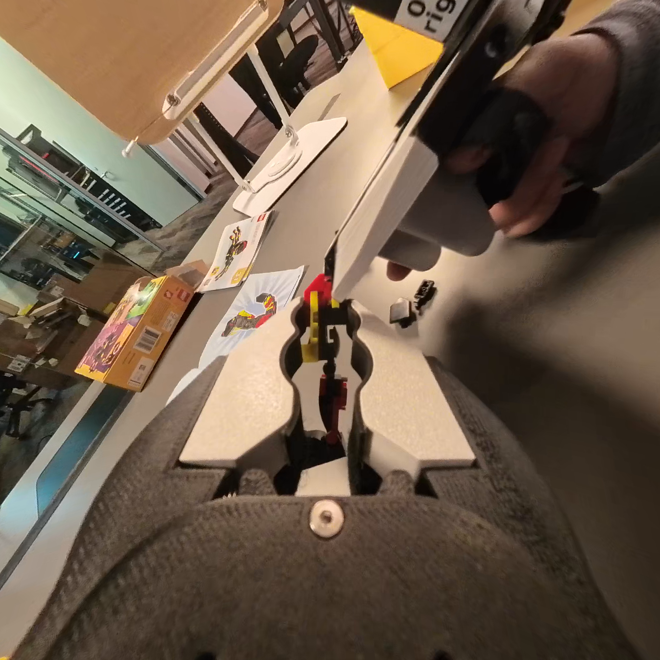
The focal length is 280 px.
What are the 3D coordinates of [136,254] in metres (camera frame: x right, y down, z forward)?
(-3.014, -1.174, 4.308)

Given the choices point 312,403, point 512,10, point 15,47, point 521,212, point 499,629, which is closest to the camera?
point 499,629

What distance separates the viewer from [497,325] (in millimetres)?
164

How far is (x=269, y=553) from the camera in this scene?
46 mm

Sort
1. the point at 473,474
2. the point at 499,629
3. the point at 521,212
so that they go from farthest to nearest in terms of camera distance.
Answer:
the point at 521,212 > the point at 473,474 > the point at 499,629

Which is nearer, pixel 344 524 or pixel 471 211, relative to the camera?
pixel 344 524

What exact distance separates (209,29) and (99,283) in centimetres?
251.9

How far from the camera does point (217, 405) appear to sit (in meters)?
0.076

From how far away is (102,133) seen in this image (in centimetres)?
320.8

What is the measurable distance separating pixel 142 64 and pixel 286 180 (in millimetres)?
213

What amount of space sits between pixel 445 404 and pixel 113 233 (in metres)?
5.892

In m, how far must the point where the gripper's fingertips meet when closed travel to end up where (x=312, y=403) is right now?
0.090

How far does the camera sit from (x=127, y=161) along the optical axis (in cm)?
345.3

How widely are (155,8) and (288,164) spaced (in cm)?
22.7

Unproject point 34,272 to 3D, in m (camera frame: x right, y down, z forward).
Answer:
(-4.740, -0.919, 4.448)

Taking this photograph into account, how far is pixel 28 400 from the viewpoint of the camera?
2983 millimetres

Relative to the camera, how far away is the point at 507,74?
11.4cm

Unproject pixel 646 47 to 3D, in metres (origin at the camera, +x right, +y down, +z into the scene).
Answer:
(0.132, -0.118, 0.116)

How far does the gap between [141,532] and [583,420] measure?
164 mm

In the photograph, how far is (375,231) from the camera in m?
0.108

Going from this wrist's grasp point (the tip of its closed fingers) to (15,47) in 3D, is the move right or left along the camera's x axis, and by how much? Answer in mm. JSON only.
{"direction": "left", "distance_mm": 336}

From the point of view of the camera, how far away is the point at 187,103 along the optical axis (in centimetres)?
36.3

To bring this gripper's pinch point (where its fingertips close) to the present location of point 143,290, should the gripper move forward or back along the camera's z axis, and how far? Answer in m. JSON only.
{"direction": "forward", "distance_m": 0.261}

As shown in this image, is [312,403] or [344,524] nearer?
[344,524]

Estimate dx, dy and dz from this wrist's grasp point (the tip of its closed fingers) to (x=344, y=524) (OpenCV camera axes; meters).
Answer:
(0.002, 0.051, -0.102)

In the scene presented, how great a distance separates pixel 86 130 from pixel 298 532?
189.12 inches

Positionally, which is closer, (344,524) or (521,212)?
(344,524)
